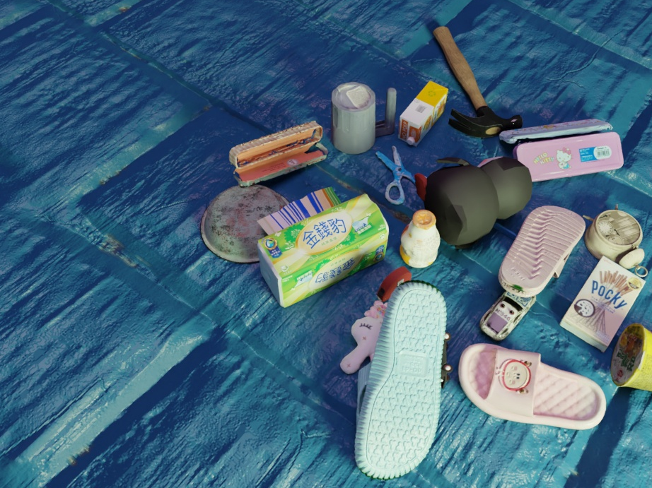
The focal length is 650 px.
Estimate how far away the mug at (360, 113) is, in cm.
118.2
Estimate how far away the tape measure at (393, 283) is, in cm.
102.0
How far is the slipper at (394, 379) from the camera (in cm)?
91.2
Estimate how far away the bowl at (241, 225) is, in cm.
107.1
